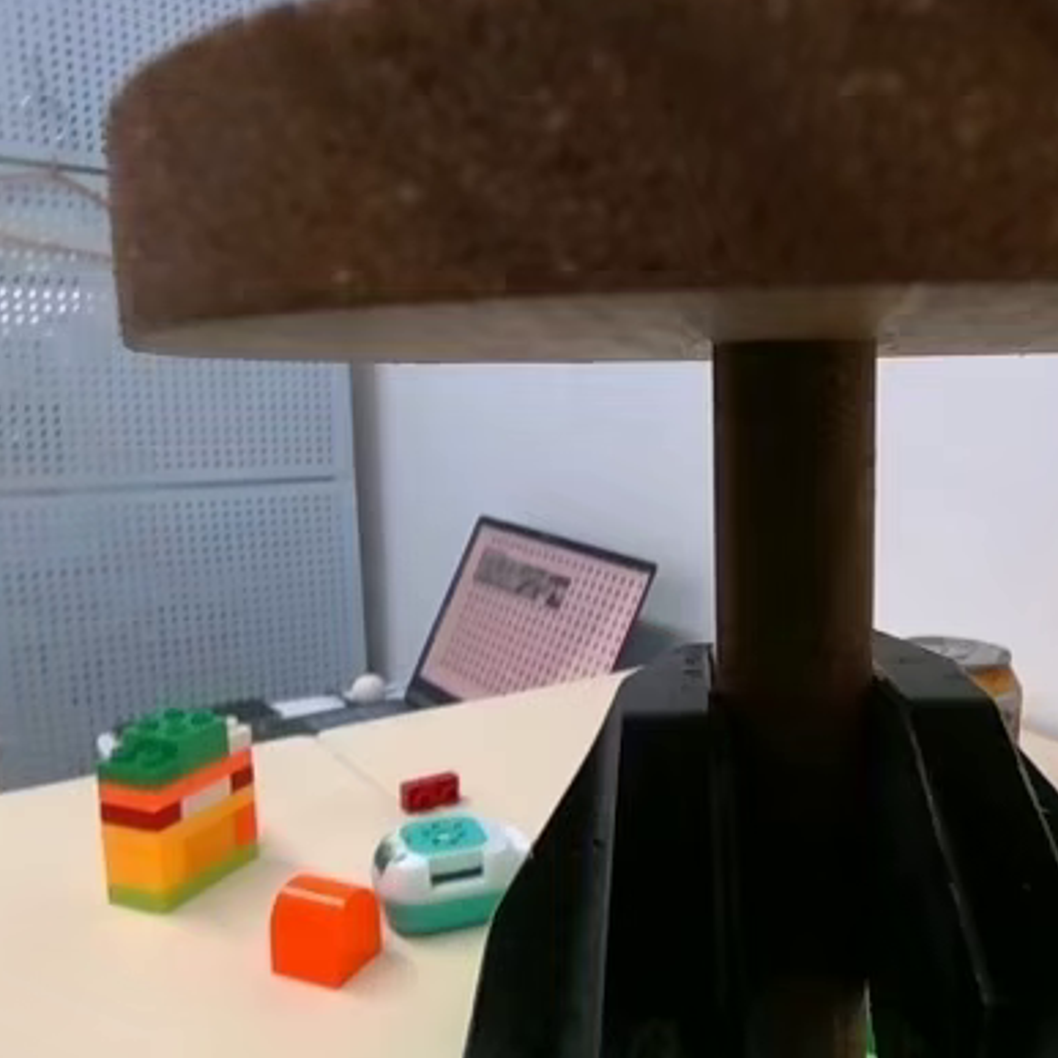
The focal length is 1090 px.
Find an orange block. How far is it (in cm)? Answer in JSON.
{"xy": [326, 930], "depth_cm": 44.8}
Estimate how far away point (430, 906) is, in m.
0.482
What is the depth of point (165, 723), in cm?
53.1
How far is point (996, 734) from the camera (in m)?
0.074
